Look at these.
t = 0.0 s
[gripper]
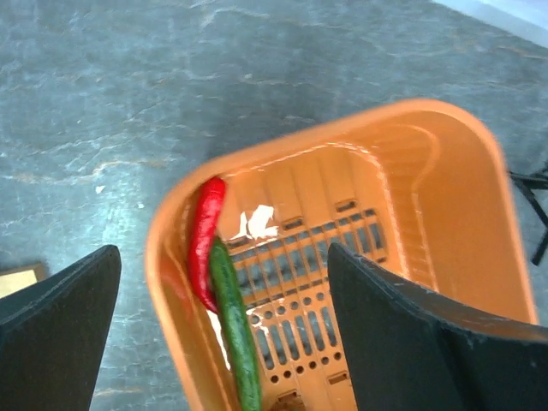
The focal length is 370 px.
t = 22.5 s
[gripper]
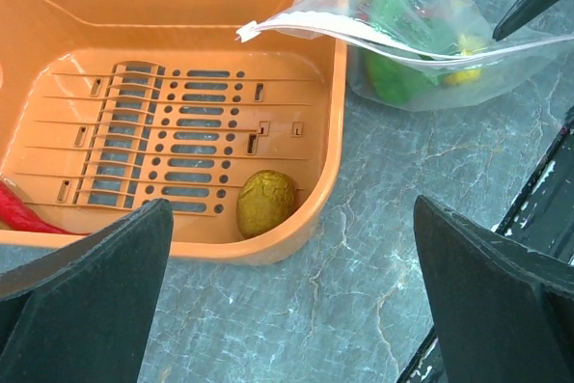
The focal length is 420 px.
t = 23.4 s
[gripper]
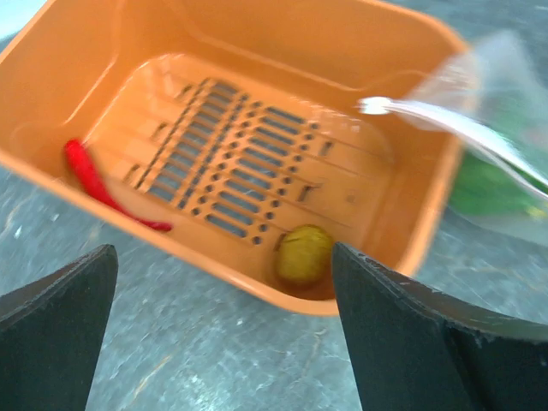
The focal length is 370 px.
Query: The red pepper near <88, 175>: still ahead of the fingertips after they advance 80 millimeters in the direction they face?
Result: Yes
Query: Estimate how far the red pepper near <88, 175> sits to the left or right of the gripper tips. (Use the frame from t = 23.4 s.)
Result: Left: 151 millimeters
